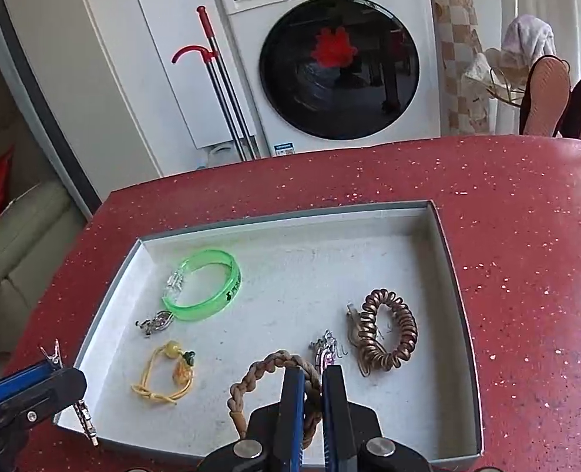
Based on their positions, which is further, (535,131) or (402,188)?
(535,131)

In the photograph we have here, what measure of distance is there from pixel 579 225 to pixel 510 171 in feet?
0.357

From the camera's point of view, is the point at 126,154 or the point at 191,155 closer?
the point at 126,154

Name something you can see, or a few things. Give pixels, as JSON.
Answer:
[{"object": "brown braided bracelet", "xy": [255, 370]}, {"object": "clip", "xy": [87, 423]}]

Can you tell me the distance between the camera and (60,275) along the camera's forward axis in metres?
0.430

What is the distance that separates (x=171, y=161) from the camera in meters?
1.108

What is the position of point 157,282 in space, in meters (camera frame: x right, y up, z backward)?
(-0.136, -0.045, -0.350)

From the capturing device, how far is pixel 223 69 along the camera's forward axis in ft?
2.947

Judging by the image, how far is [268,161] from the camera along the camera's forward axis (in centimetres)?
49.0

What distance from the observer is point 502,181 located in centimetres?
34.5

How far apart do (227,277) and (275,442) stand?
0.260 metres

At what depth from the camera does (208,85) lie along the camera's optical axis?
1.145 meters

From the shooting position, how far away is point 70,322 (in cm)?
34.8

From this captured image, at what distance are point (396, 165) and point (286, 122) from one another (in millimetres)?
863

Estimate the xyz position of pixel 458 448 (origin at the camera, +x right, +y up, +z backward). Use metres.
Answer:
(0.095, -0.118, -0.162)

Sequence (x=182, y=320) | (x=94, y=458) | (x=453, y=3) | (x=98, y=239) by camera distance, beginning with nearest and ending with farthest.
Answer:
1. (x=94, y=458)
2. (x=182, y=320)
3. (x=98, y=239)
4. (x=453, y=3)

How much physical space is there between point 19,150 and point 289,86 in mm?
1076

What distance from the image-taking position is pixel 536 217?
29.3 centimetres
